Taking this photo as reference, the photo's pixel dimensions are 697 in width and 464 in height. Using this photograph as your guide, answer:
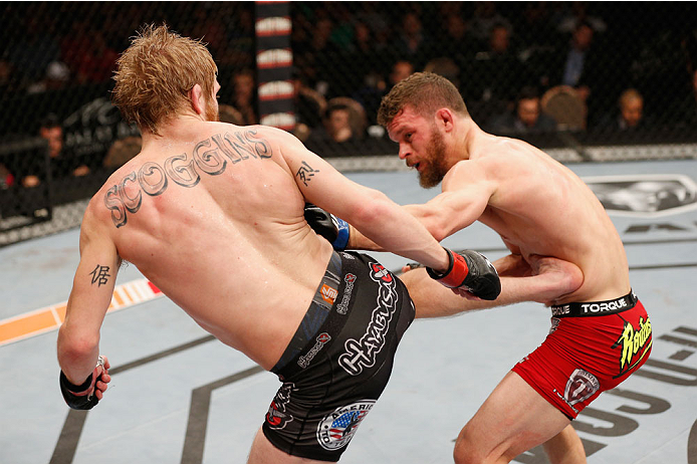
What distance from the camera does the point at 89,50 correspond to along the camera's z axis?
7.34m

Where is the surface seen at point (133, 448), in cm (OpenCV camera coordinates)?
(-83, 84, 298)

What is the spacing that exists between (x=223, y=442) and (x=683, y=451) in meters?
1.71

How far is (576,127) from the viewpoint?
736 centimetres

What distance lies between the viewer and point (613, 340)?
7.58 feet

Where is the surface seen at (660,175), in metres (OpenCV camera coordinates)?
(2.60, -0.47, 6.43)

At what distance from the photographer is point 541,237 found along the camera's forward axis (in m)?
2.37

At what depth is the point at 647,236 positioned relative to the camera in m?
5.17

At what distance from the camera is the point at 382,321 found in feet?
6.60

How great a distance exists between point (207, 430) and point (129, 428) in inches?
13.0

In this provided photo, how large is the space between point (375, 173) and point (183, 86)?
5310mm

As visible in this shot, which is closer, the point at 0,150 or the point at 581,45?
the point at 0,150

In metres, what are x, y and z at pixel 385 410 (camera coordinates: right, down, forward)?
(0.15, 0.74, 3.21)

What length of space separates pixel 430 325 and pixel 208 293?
2.33 m

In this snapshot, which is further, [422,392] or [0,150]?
[0,150]

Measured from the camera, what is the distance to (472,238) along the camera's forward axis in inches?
208

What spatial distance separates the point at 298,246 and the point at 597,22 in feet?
21.7

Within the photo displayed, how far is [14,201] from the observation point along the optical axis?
5828mm

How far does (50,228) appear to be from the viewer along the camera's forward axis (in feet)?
19.6

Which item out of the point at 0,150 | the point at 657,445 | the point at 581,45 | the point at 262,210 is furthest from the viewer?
the point at 581,45

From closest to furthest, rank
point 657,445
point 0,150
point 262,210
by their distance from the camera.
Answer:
point 262,210, point 657,445, point 0,150

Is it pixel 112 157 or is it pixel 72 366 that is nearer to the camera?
pixel 72 366

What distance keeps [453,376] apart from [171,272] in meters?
1.92
